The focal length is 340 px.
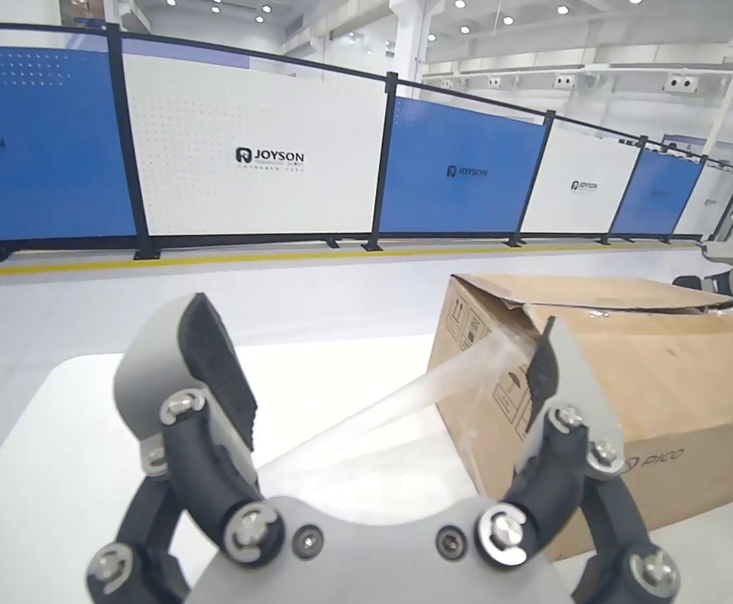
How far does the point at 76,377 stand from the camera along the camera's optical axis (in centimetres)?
40.7

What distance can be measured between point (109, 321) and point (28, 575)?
1493 millimetres

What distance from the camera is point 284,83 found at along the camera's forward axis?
74.87 inches

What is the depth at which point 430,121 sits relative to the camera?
2.31m

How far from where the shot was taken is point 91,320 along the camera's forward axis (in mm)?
1452

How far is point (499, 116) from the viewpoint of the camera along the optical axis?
244.4cm

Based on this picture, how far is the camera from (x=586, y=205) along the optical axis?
3.12 metres

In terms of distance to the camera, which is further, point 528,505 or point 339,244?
point 339,244

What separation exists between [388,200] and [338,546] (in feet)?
8.40

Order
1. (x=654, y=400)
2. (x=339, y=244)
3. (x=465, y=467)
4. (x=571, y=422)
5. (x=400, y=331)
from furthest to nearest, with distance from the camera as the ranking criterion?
1. (x=339, y=244)
2. (x=400, y=331)
3. (x=465, y=467)
4. (x=654, y=400)
5. (x=571, y=422)

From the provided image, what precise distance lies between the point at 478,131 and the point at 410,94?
1.908 feet

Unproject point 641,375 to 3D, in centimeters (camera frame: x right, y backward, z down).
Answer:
(21.4, -25.2, 5.8)

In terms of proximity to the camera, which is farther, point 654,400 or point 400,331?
point 400,331

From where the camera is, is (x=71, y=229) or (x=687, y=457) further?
(x=71, y=229)

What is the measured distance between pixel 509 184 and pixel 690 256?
2363 millimetres

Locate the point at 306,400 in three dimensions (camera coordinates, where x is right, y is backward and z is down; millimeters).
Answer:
(-73, -417, 120)

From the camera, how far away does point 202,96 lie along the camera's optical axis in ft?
5.89

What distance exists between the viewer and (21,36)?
4.621 feet

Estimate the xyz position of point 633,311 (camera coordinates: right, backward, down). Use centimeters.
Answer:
(26.5, -32.3, 0.9)

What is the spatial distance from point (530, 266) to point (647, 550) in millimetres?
2789

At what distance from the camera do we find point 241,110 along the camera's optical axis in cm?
189.1

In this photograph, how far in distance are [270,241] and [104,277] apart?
0.95 metres

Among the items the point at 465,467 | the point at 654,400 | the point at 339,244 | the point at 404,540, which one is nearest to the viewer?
the point at 404,540
